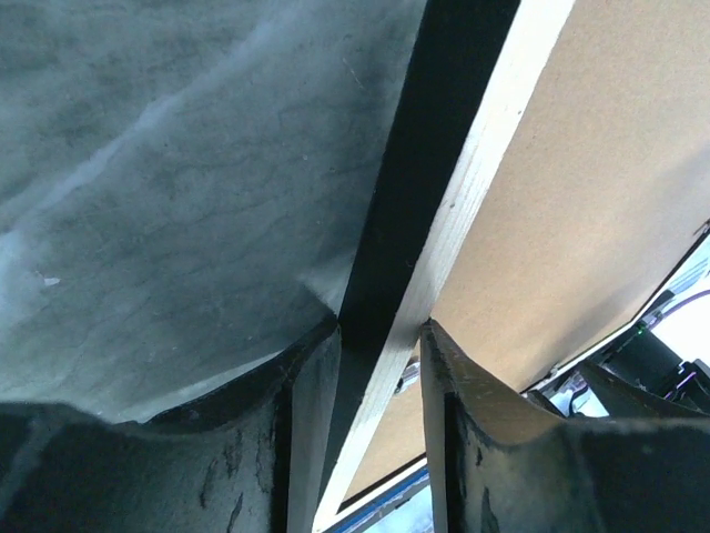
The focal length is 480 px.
The surface at [530, 473] sits 1.6 inches from the camera.
The surface at [212, 364] sits 5.1 inches from the camera.
The surface at [247, 277] sits 4.5 inches from the camera.
The surface at [219, 410] sits 3.1 inches from the camera.
The surface at [366, 229] sits 5.0 inches from the camera.
The surface at [418, 64] sits 3.9 inches from the camera.
The distance of the surface at [321, 83] from the surface at [247, 277] is about 1.9 inches.
